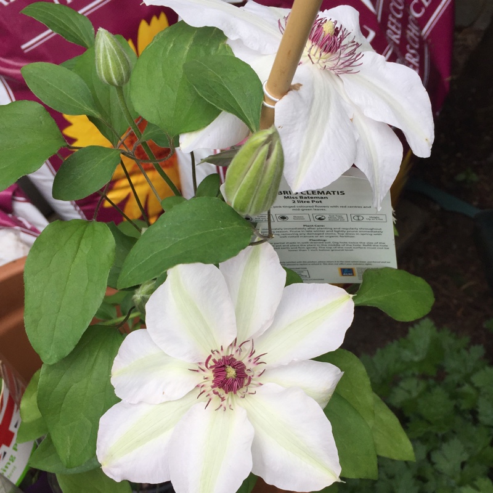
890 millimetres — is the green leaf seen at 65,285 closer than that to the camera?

Yes

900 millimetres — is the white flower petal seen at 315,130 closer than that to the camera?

Yes

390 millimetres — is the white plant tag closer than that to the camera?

No

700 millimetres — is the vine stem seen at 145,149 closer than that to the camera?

Yes

